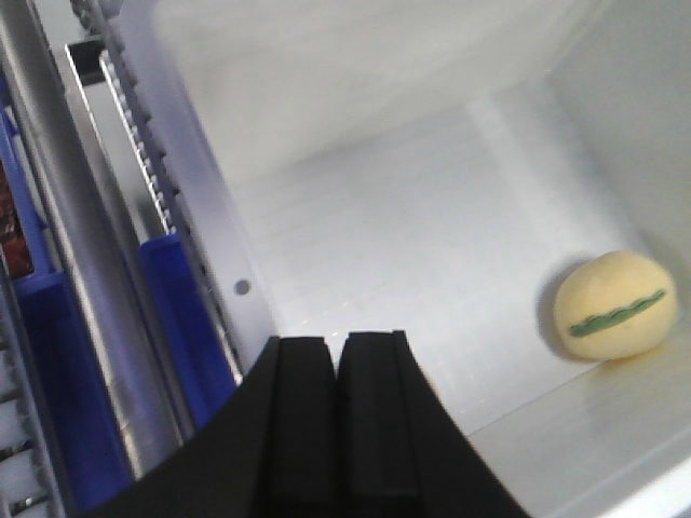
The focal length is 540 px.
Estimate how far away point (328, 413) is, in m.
0.090
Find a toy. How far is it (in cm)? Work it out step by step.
Position in the image: (614, 305)
Endpoints: (604, 255), (624, 358)
Span in pixels = √((624 - 604)² + (358 - 255)²) = 105 px
True span ≈ 7.7 cm
Depth = focal length · true span / span in pixels = 540 · 7.7 / 105 = 39.6 cm
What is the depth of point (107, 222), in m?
0.434
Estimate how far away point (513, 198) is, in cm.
48.2
